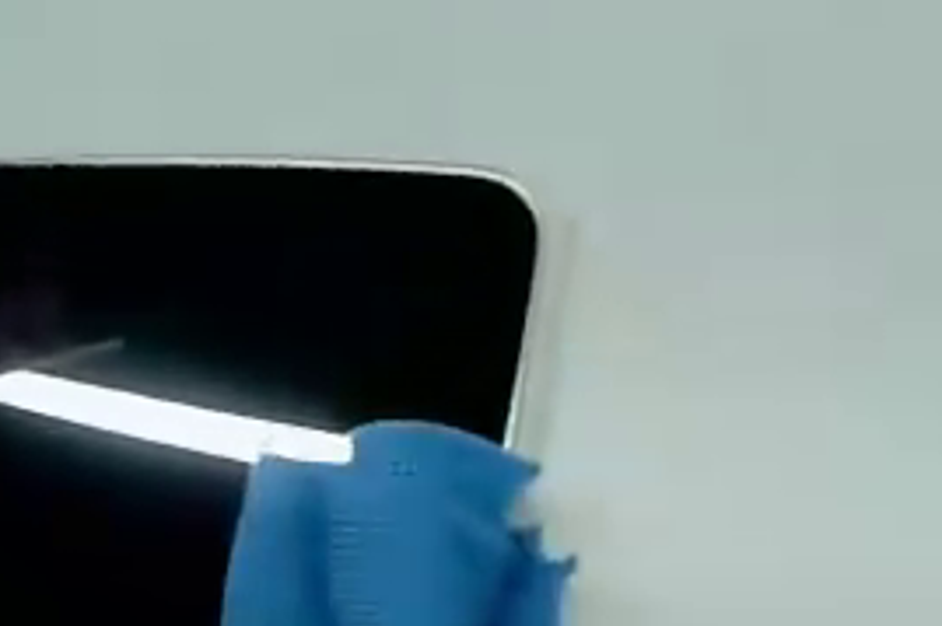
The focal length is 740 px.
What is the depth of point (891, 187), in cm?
14.4
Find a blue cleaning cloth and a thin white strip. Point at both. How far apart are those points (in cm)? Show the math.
Blue cleaning cloth: at (383, 564), depth ≈ 10.7 cm
Thin white strip: at (197, 428), depth ≈ 15.6 cm
Difference in the image plane ≈ 4.2 cm
Depth difference = 15.6 − 10.7 = 4.9 cm
Distance = √(difference in the image plane² + depth difference²) = √(4.2² + 4.9²) = 6.5 cm
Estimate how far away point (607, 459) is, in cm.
13.9
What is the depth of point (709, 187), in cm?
15.6
